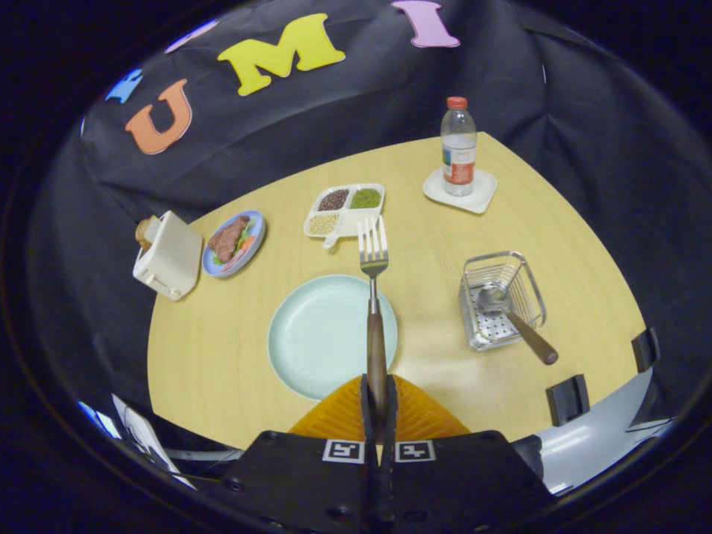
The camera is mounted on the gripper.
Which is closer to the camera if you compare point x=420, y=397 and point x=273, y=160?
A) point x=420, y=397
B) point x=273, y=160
A)
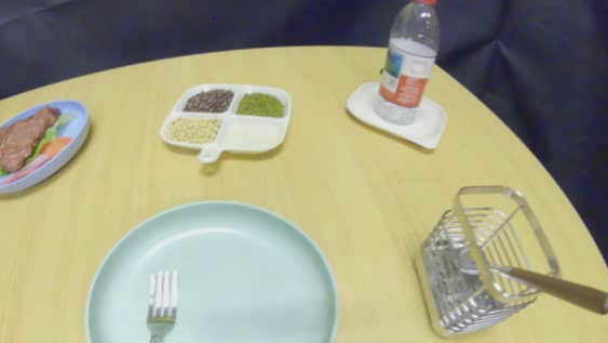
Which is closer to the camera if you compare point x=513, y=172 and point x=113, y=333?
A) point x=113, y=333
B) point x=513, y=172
A)
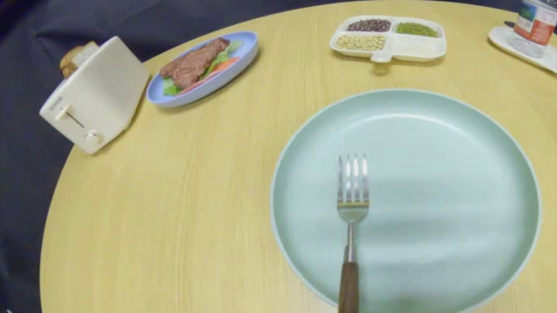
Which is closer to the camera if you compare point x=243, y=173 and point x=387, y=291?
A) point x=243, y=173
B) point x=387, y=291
B)
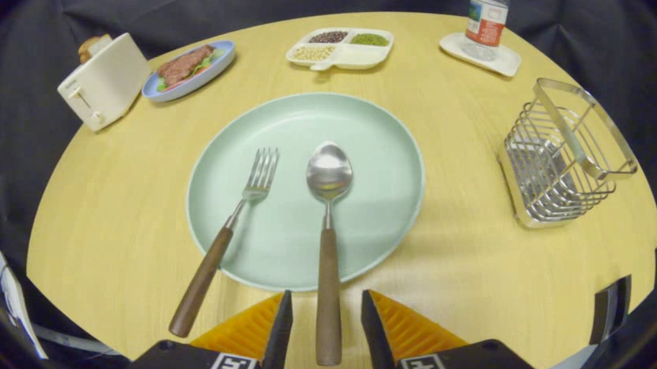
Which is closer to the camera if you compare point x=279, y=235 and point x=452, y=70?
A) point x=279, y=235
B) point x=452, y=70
A)
